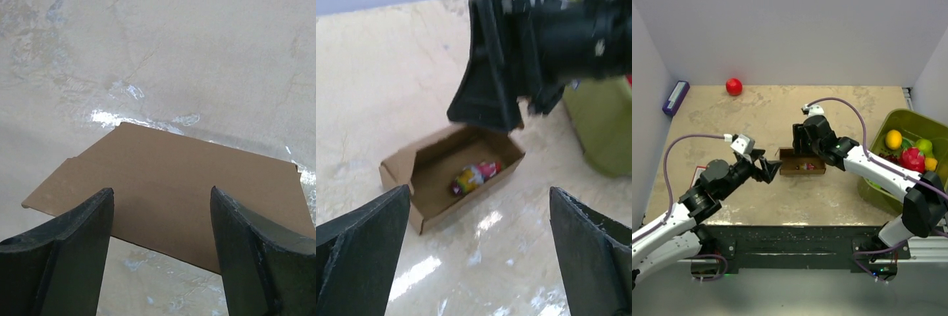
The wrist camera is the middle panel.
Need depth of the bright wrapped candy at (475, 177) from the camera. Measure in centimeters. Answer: 38.8cm.
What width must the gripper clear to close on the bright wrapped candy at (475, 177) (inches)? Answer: 1.3in.
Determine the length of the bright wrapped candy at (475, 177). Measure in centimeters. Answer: 7.2cm.
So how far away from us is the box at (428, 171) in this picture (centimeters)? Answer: 41.6cm.
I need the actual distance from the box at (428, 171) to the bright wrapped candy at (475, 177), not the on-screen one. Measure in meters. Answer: 0.076m.
